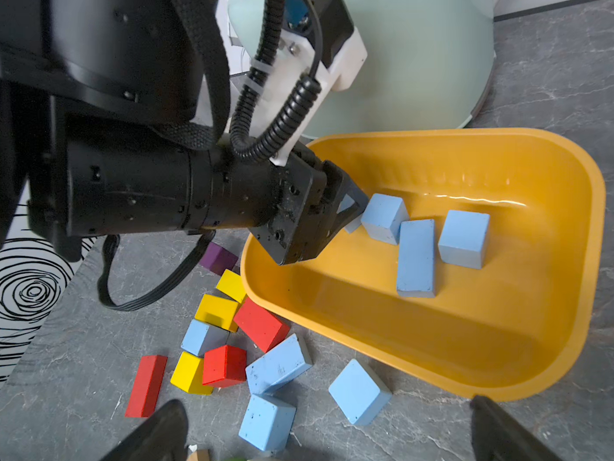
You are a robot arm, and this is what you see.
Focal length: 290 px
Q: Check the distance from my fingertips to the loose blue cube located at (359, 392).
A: about 12.2 cm
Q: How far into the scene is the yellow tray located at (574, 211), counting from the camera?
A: about 18.1 cm
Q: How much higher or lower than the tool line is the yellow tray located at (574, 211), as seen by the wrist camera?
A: 2.4 cm up
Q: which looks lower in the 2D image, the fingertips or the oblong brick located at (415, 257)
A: the fingertips
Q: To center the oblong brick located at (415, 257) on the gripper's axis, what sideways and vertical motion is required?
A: 7.1 cm to the right, 2.8 cm down
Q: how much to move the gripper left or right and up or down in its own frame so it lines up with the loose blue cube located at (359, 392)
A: 2.1 cm to the right, 9.1 cm down
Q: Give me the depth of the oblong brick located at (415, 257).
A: about 24.1 cm
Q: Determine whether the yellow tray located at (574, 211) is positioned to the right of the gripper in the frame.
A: yep
